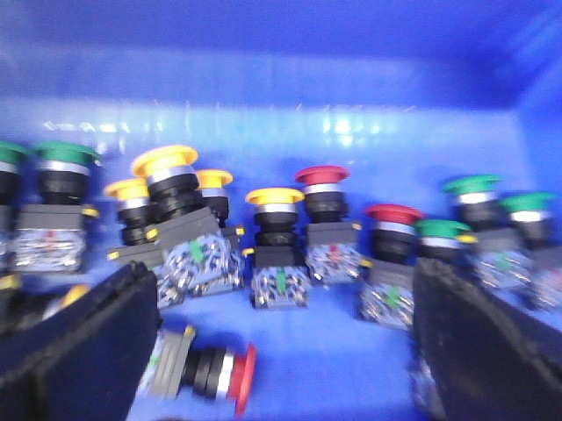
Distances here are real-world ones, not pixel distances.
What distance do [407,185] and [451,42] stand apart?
0.117 metres

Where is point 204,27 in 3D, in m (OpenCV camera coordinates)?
(-0.054, -0.114, 0.301)

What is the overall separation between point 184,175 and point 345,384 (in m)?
0.167

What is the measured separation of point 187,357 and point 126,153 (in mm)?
140

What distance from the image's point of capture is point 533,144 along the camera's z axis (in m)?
0.335

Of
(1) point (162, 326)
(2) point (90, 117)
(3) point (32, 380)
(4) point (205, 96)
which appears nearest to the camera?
(3) point (32, 380)

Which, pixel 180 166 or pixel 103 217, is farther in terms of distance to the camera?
pixel 103 217

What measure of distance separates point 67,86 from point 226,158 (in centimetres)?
12.1

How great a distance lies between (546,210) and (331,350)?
17.8cm

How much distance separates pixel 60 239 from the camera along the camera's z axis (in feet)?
0.801

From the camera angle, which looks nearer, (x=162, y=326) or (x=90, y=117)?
(x=162, y=326)

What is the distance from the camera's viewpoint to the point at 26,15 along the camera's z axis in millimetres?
280

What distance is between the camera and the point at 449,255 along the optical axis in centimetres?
28.0

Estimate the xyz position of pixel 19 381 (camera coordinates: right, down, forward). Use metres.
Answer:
(-0.037, 0.027, 0.061)

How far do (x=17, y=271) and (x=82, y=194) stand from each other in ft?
0.177

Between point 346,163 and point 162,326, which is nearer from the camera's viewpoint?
point 162,326

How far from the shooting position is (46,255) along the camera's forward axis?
0.789 feet

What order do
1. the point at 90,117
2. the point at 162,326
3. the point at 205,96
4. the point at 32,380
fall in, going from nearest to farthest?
the point at 32,380 → the point at 162,326 → the point at 90,117 → the point at 205,96

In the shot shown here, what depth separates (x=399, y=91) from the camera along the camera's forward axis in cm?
34.8

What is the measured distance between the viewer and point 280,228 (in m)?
0.272

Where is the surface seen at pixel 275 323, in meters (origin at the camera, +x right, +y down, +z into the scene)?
(-0.004, 0.086, 0.280)

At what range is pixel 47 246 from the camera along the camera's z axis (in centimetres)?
24.2

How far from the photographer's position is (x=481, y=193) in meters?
0.297
